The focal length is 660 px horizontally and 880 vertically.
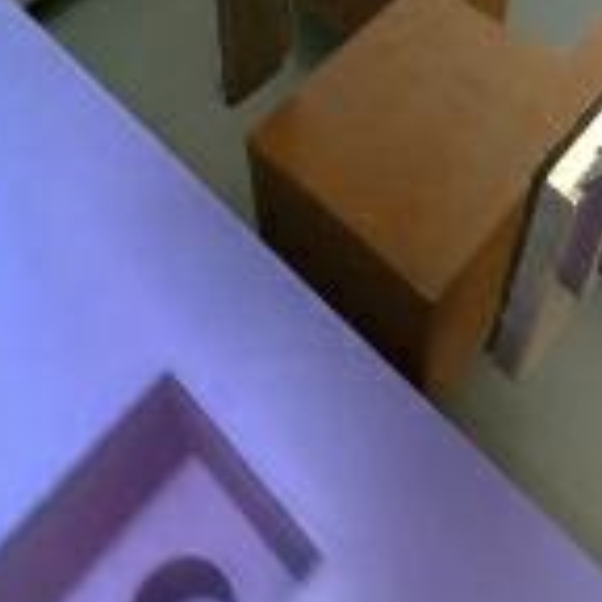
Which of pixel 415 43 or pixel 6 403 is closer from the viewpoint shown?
pixel 6 403

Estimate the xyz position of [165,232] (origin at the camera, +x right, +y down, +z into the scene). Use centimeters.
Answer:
(-2.4, -0.9, 11.6)

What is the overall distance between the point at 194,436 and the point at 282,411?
0.021m

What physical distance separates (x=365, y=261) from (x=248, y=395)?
2.22 inches

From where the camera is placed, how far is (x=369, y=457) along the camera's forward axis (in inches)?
3.61

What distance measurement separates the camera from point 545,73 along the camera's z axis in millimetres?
166

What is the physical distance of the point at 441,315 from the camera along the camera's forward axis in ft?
0.460

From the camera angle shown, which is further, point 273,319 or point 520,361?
point 520,361

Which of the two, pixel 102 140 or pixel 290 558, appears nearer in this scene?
pixel 290 558

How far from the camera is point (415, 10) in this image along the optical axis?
0.604ft

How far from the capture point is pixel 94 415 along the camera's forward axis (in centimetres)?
9.9

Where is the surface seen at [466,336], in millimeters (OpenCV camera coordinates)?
(40, 6, 157)

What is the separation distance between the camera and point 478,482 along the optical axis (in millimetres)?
88

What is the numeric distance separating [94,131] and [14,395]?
0.152ft

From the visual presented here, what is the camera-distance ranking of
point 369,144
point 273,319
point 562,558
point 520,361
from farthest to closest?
point 369,144
point 520,361
point 273,319
point 562,558

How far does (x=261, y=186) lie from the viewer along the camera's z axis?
0.556ft

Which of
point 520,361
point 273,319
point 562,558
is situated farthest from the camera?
point 520,361

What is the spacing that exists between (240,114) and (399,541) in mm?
152

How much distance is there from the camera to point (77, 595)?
0.107 meters

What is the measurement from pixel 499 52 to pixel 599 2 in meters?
0.086

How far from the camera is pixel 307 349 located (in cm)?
10.2

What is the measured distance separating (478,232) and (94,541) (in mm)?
90

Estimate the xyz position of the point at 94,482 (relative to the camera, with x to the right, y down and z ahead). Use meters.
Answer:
(-0.031, 0.021, 0.101)
